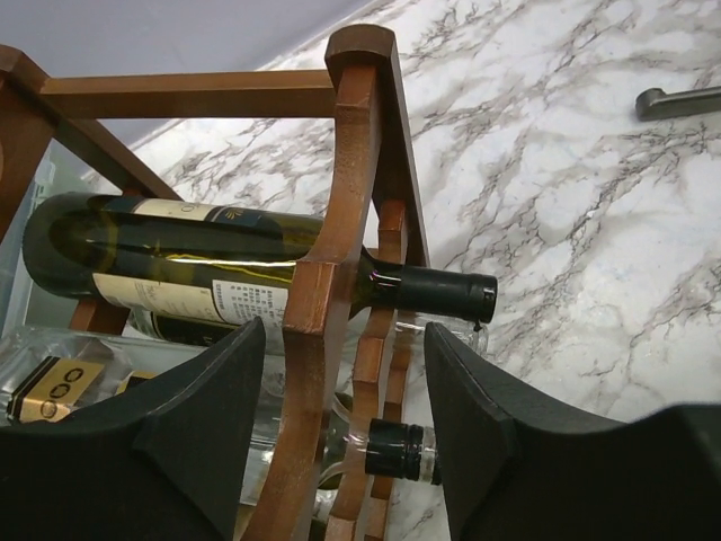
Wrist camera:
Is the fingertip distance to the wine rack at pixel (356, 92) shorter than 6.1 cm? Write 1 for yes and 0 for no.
0
